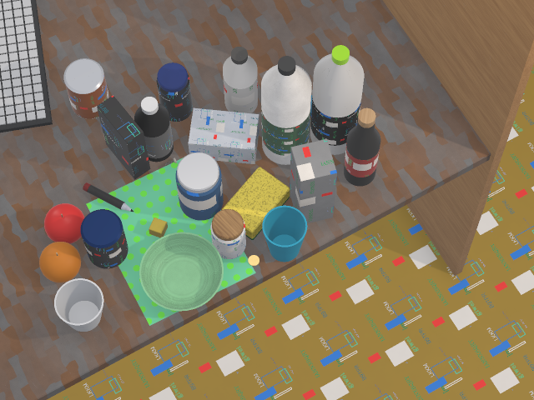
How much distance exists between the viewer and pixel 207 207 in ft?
8.431

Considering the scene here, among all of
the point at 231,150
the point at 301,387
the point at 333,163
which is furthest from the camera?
the point at 301,387

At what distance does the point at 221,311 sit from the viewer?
322.6 cm

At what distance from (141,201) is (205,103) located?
0.233 meters

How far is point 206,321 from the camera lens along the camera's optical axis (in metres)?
3.217

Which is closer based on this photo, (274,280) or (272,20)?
(272,20)

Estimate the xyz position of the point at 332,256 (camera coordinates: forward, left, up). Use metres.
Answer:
(3.278, -0.150, -0.129)

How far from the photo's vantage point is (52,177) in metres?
2.660

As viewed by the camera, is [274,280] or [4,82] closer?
[4,82]

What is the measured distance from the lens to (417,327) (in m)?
3.208

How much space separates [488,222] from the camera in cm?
331.0

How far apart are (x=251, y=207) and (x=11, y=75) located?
543 millimetres

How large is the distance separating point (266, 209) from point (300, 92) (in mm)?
254

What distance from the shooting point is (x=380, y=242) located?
3.290 meters

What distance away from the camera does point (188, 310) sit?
251.5cm

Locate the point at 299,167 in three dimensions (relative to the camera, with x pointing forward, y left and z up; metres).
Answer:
(2.447, -0.056, 0.056)

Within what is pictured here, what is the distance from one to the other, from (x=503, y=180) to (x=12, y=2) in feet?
4.064
